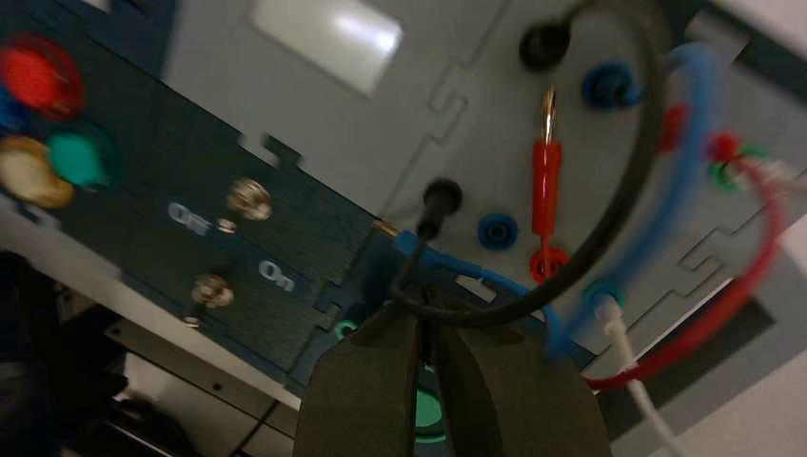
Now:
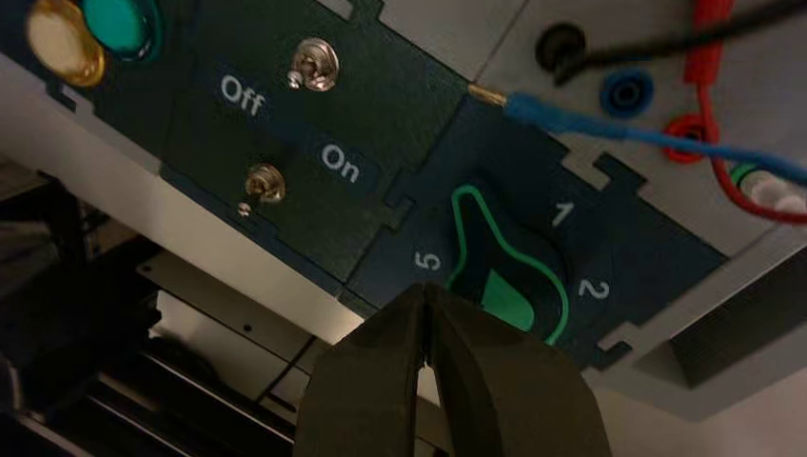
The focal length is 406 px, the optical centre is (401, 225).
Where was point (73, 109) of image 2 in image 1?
[39, 223]
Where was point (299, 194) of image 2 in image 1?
[243, 299]
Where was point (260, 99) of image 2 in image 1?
[204, 222]
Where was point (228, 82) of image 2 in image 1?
[174, 207]
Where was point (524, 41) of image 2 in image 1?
[415, 190]
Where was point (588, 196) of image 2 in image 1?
[480, 306]
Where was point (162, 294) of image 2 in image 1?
[130, 356]
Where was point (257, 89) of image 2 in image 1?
[201, 215]
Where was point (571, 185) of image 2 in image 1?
[466, 297]
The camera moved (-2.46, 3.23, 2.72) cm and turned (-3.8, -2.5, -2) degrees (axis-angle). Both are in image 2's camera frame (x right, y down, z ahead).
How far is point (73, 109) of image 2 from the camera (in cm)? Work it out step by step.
In image 1: (39, 223)
Lens distortion: small
Without the rotation = (39, 223) rotated by (3.8, 2.5, 2) degrees = (69, 185)
Parallax in y = 185 - 109 = 76 px
Pixels from centre = 185 - 225 = -40 px
Depth = (focal length × move down - pixels from centre × move ahead) / parallax = (406 × 3.23 - (-40) × 2.72) / 76 = (1311.38 - (-108.8)) / 76 = 1420.18 / 76 = 18.7 cm
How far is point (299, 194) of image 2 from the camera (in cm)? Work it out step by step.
In image 1: (243, 299)
Lens distortion: small
Without the rotation = (243, 299) rotated by (3.8, 2.5, 2) degrees = (262, 265)
Parallax in y = 265 - 194 = 71 px
Pixels from centre = 265 - 225 = 40 px
Depth = (focal length × move down - pixels from centre × move ahead) / parallax = (406 × 3.23 - 40 × 2.72) / 71 = (1311.38 - 108.8) / 71 = 1202.58 / 71 = 16.9 cm
